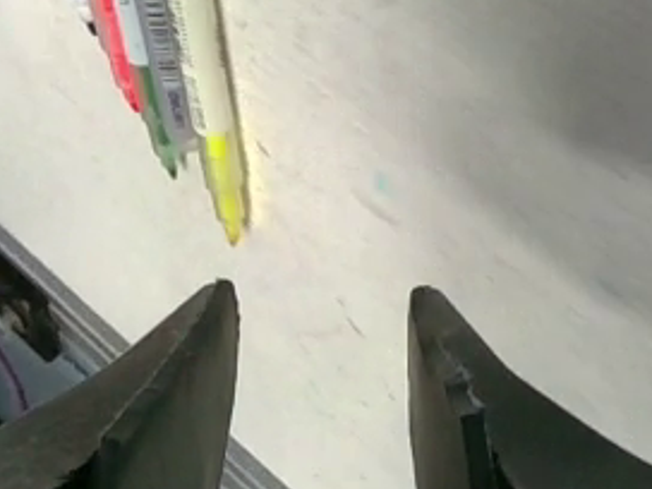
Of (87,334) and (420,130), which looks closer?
(420,130)

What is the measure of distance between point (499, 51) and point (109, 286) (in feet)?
0.887

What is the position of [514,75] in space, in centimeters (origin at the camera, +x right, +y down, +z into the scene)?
(3.2, -2.9, 15.8)

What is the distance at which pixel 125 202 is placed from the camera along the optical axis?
322 mm

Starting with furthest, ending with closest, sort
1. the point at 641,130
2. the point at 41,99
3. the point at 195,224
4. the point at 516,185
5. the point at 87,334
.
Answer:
the point at 87,334, the point at 41,99, the point at 195,224, the point at 516,185, the point at 641,130

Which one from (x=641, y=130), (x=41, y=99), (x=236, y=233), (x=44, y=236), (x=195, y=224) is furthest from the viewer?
(x=44, y=236)

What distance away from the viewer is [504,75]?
0.522 ft

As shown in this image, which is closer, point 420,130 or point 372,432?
point 420,130

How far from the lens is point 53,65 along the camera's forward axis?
0.294 meters

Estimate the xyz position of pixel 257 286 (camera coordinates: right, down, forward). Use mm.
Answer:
(-21, 13, 287)

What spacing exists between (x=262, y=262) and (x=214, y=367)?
0.469 ft

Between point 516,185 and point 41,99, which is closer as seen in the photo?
point 516,185

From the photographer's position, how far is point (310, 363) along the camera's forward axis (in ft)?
0.969

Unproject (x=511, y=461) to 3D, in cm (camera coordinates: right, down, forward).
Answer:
(1.6, 1.9, 8.3)

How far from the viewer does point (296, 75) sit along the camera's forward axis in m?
0.204

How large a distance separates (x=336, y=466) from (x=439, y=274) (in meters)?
0.145

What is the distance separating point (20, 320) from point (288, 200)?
32.6cm

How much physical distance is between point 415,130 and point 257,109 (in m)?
0.051

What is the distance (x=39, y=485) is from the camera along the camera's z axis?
0.244 ft

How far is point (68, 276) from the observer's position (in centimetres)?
43.1

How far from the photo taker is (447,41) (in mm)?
164

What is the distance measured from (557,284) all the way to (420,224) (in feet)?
0.115

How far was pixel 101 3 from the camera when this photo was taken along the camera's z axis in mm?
229
